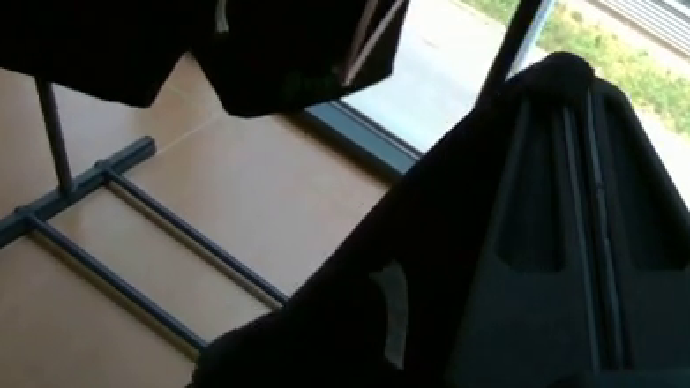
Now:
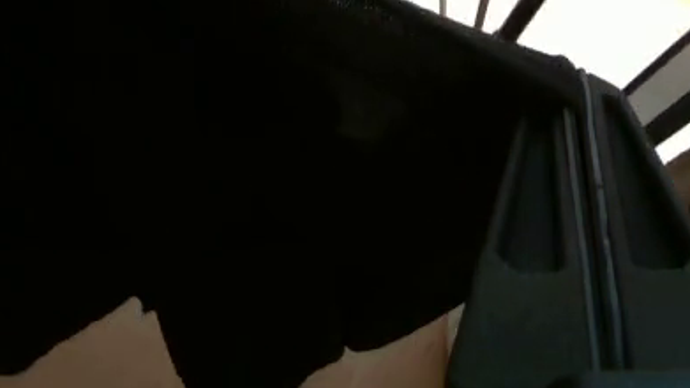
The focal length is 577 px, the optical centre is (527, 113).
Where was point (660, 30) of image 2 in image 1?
out of view
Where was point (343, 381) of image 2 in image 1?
out of view
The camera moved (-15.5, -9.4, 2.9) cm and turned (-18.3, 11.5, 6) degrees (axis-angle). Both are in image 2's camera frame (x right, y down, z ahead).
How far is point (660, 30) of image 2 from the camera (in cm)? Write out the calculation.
In image 1: out of view, so can't triangulate
Depth by eye ≈ 121.7 cm
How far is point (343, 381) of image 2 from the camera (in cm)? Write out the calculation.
In image 1: out of view, so can't triangulate
Depth by eye ≈ 103.7 cm
